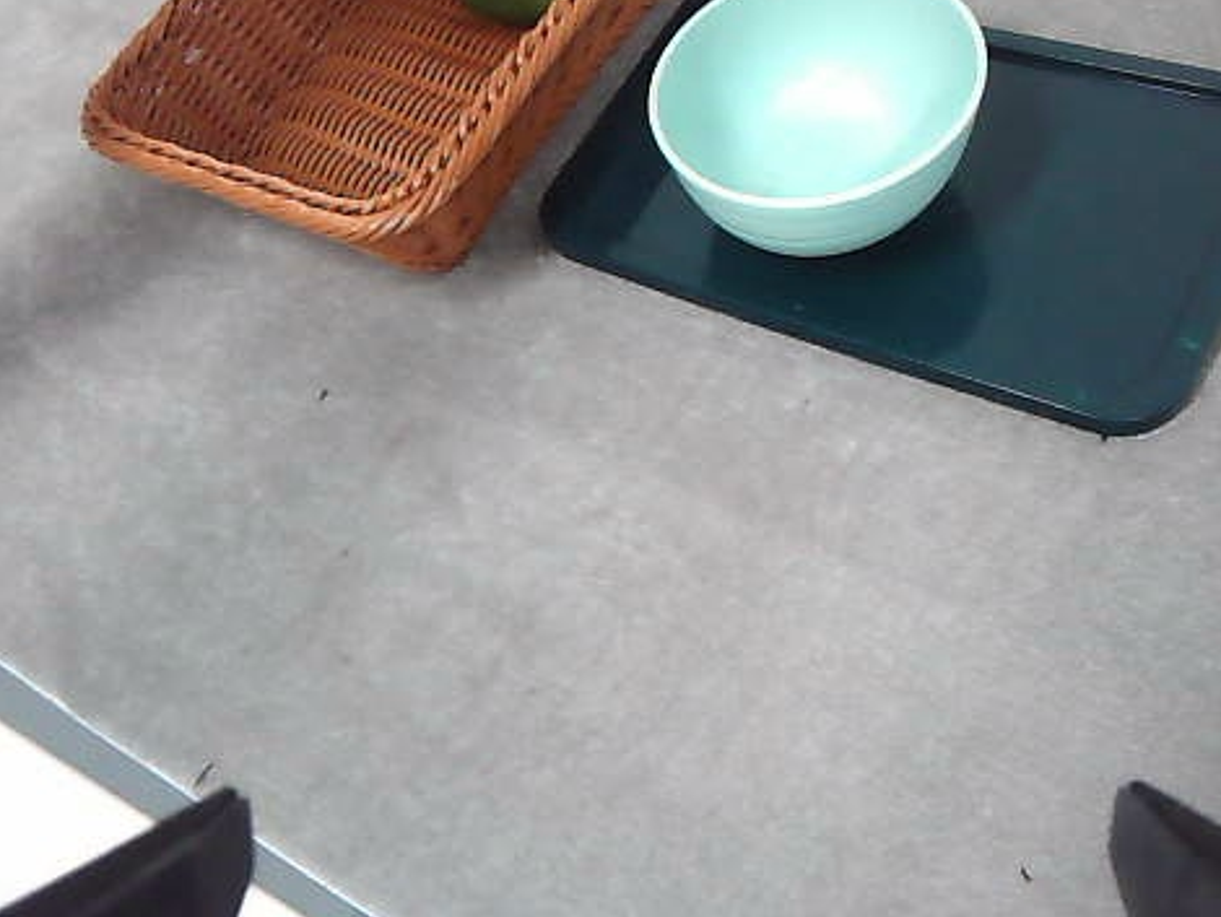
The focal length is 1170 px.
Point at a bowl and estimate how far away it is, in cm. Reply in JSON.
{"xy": [817, 105], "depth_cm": 46.5}
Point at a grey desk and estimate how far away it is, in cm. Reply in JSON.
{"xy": [687, 650], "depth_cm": 39.1}
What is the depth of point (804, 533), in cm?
40.2
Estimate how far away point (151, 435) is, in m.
0.48
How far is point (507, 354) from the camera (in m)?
0.47
